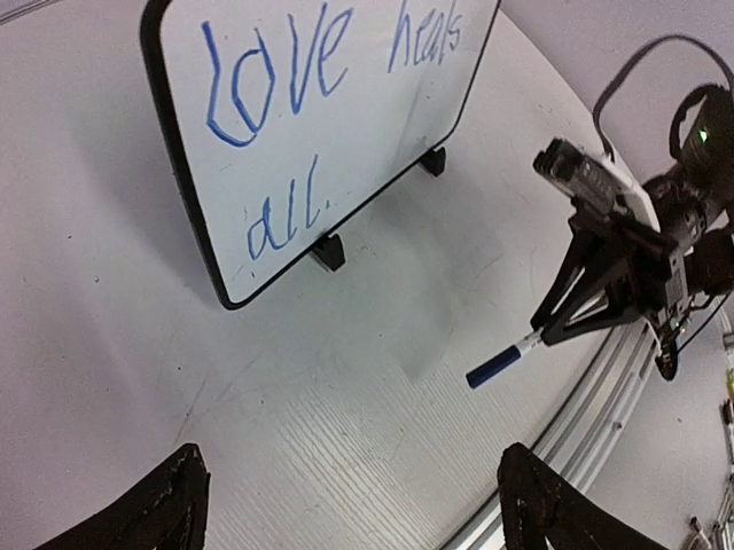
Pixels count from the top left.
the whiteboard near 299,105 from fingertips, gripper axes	left: 2.8 cm / up: 8.2 cm / forward: 12.8 cm
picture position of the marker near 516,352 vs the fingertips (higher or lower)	higher
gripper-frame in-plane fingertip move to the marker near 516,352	right: 10.8 cm / down: 7.2 cm
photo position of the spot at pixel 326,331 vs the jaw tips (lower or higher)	higher
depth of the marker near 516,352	24.9 cm
